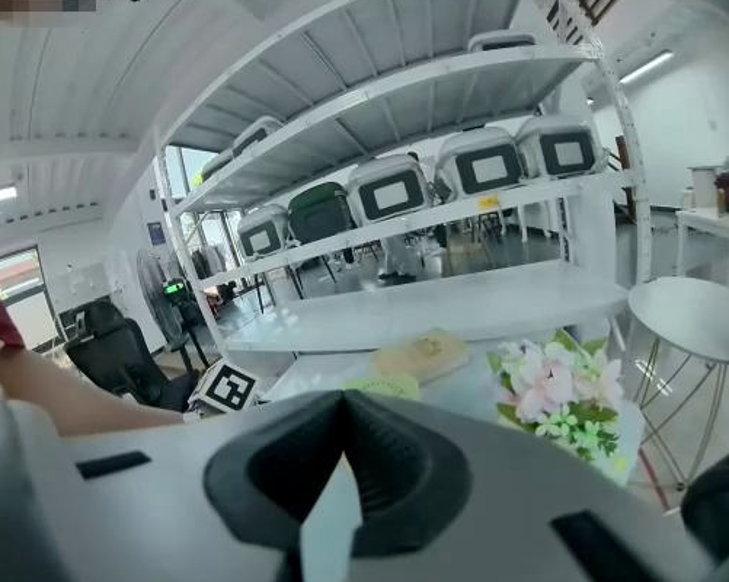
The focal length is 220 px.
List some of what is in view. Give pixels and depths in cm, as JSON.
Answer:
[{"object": "fan", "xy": [379, 384], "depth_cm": 36.7}]

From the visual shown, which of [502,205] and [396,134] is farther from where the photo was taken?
[396,134]

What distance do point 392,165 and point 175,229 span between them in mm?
1135

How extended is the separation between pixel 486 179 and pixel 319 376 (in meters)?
1.473

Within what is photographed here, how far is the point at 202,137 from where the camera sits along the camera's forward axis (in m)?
0.933

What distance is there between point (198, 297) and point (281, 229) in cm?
61.5

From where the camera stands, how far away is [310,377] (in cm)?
147.6

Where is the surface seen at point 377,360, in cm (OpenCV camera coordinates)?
(3.6, 18.4, 57.3)

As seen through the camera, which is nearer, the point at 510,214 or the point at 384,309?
the point at 384,309

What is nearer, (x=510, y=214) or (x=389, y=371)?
(x=389, y=371)

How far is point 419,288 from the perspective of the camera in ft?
3.968

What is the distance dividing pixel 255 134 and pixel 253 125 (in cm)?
5.4

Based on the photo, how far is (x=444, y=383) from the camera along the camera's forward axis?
0.490 metres

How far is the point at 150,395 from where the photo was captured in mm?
782

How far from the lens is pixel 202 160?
345.0 cm

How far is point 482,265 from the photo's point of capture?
2398mm

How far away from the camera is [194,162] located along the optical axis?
3485 mm

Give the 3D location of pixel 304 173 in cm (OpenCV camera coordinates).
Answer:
(-35.2, -71.0, 118.9)
